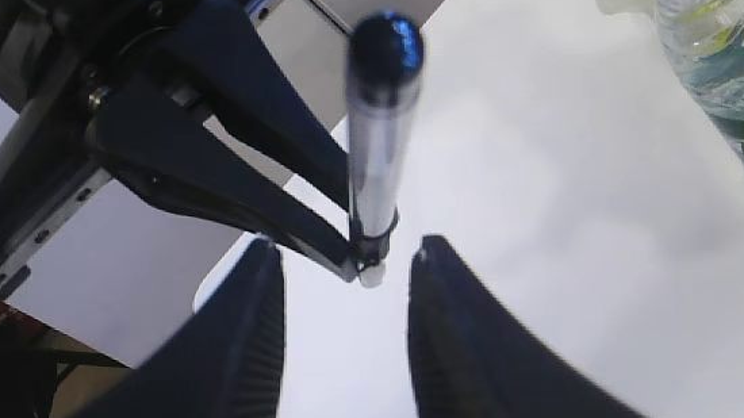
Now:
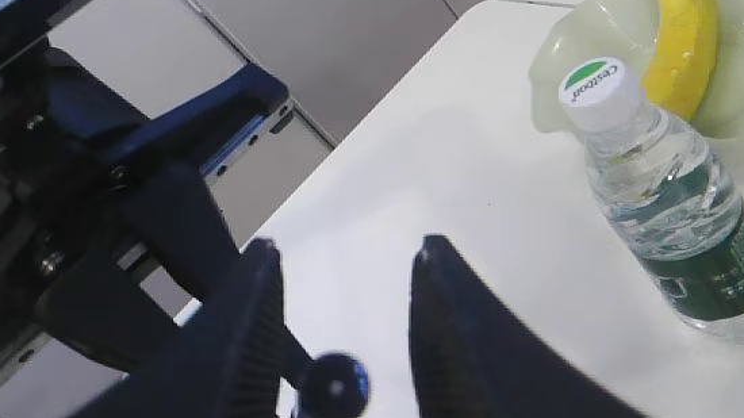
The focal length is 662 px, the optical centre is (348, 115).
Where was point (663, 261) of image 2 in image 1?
out of view
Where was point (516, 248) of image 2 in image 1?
[581, 139]
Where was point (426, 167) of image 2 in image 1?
[484, 69]
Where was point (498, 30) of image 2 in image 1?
out of view
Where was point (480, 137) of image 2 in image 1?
[540, 33]
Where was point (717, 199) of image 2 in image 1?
out of view
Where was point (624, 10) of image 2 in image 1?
out of view
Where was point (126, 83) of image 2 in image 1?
hidden
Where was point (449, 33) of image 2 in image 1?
out of view
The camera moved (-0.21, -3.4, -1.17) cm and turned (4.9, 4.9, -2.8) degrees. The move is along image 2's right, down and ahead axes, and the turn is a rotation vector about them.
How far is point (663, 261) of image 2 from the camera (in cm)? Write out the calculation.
Same point in image 1: out of view, so can't triangulate
Depth by eye ≈ 32.8 cm
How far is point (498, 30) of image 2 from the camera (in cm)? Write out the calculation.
Same point in image 1: out of view, so can't triangulate
Depth by eye ≈ 73.3 cm
